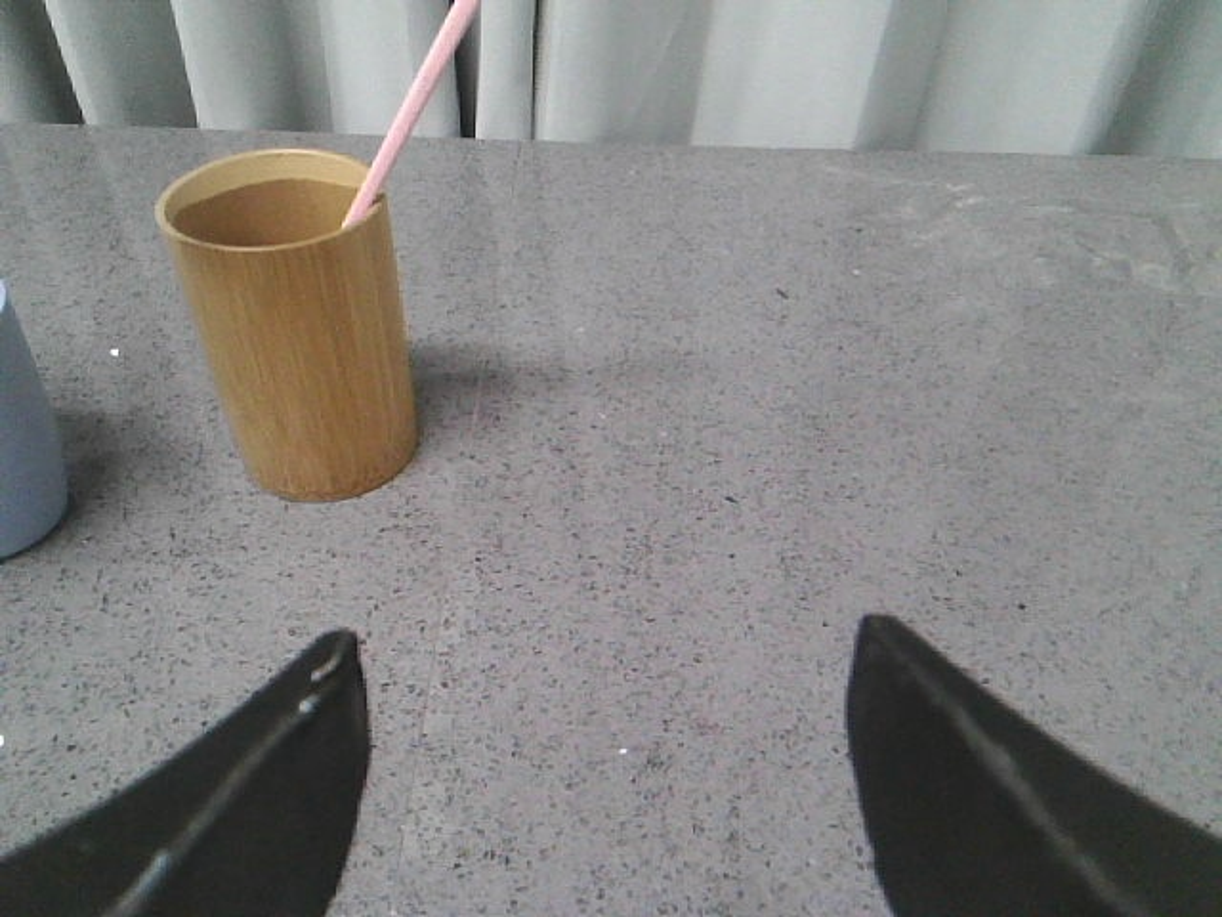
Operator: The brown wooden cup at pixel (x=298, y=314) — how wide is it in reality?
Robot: 7.6 cm
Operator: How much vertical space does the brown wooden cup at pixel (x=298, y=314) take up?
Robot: 12.8 cm
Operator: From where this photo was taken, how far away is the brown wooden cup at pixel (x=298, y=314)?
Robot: 34.5 cm
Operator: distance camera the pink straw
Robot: 32.7 cm
